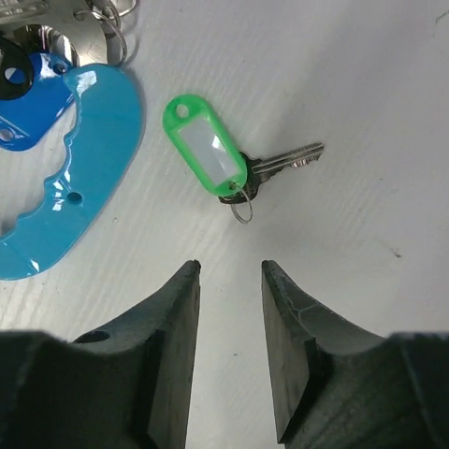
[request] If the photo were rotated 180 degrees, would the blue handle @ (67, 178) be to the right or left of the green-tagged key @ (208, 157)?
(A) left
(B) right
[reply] (B)
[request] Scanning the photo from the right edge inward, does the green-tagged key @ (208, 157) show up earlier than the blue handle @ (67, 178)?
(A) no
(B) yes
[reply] (B)
